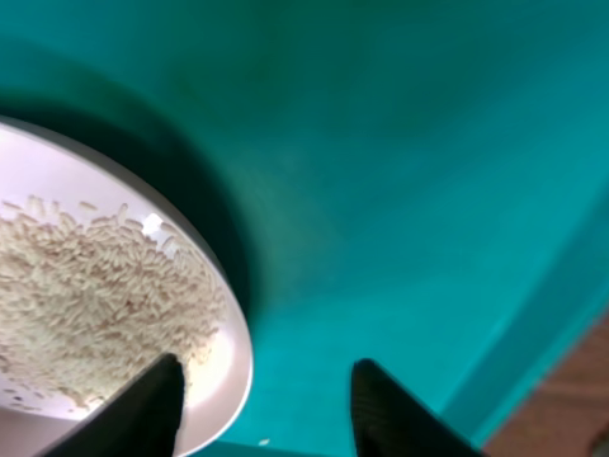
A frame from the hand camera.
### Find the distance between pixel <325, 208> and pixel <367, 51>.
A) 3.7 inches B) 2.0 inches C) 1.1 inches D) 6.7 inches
B) 2.0 inches

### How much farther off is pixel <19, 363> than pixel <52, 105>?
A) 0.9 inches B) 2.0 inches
B) 2.0 inches

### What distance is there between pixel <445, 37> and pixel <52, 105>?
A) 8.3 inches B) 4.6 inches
B) 4.6 inches

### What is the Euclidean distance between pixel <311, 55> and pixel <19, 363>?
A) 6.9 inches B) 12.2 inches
A) 6.9 inches

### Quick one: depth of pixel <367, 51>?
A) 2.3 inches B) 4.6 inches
B) 4.6 inches

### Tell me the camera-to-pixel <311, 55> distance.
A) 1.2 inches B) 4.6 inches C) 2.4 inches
B) 4.6 inches

